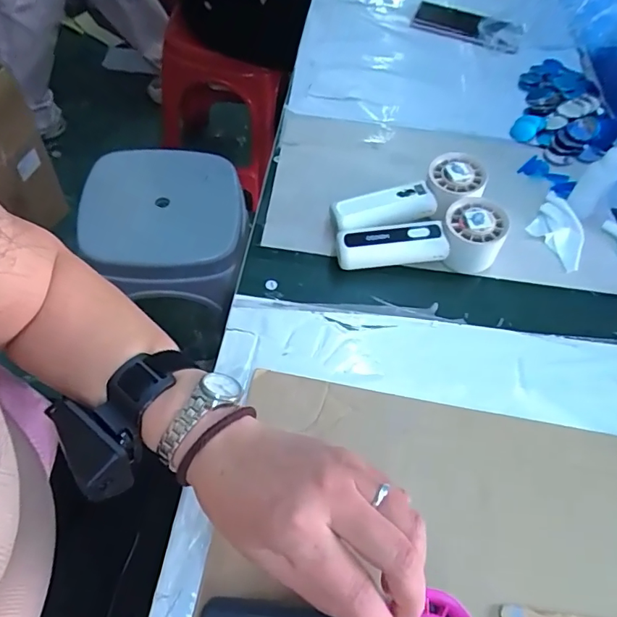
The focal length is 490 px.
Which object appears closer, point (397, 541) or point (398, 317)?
point (397, 541)

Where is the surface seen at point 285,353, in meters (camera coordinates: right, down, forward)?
(-0.020, 0.038, 0.424)

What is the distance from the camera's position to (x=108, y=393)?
32.4 cm

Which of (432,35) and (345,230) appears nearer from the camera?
(345,230)

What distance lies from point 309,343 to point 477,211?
201 mm

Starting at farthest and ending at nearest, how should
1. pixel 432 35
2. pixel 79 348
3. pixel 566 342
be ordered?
1. pixel 432 35
2. pixel 566 342
3. pixel 79 348

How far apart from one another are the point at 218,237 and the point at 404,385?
51.9 centimetres

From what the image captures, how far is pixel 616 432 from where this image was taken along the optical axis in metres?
0.41

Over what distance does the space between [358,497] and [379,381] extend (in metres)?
0.17

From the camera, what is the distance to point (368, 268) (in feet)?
1.56

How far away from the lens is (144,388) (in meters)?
0.31

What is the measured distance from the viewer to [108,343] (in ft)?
1.07

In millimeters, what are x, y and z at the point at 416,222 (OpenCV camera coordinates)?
(103, -82, 472)

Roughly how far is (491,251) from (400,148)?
0.658 feet

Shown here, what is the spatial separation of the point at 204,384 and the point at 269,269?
0.614 feet

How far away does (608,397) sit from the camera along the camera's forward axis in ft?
1.41

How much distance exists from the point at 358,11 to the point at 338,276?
53.4 centimetres

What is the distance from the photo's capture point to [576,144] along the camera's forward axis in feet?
1.97

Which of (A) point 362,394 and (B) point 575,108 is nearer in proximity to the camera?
(A) point 362,394

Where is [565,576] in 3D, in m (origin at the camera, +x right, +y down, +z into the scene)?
(0.184, 0.192, 0.352)

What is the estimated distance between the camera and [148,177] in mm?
891

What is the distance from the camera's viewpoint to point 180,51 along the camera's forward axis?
3.792 ft

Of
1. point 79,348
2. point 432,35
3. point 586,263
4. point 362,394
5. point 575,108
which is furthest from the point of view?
point 432,35
